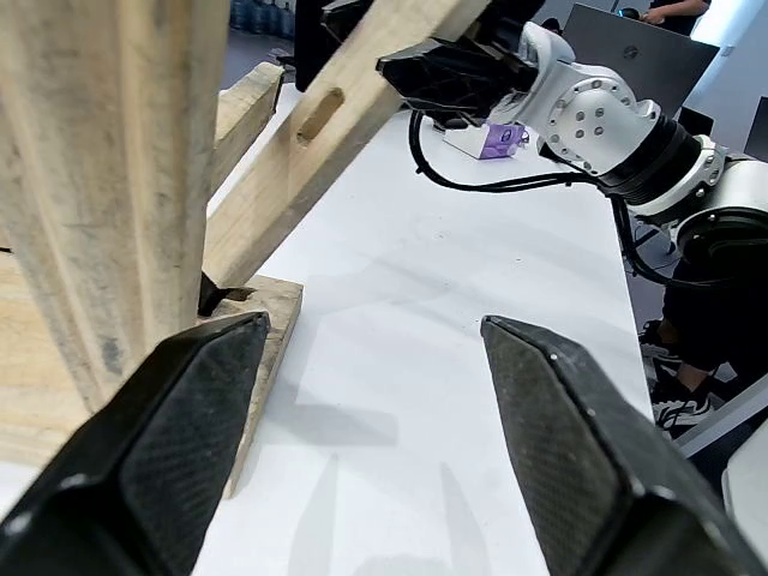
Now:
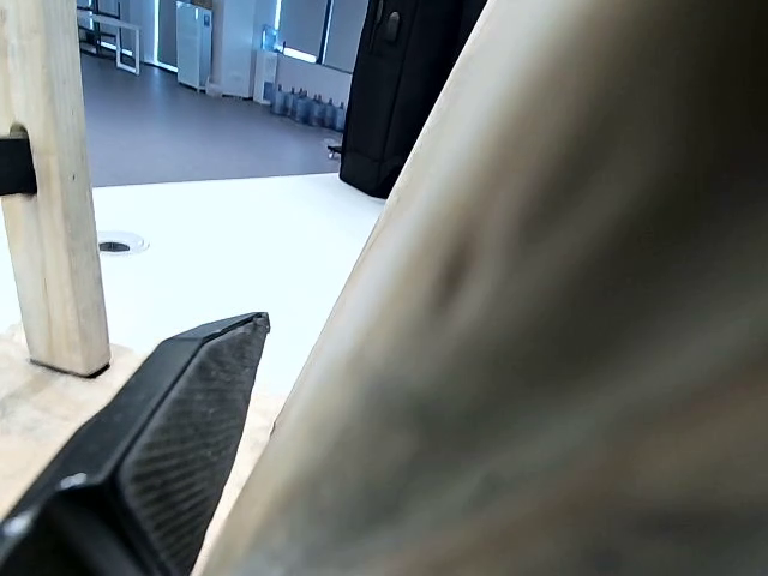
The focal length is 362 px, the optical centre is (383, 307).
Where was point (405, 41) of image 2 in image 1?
out of view
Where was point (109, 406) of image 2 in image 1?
on the gripper
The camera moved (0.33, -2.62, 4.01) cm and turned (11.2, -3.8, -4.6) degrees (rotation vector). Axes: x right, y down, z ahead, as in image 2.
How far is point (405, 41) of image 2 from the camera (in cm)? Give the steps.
Same point in image 1: out of view, so can't triangulate
Depth ≈ 58.2 cm
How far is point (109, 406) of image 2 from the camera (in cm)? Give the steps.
Same point in image 1: it moves with the camera, so can't triangulate
Depth ≈ 6.9 cm
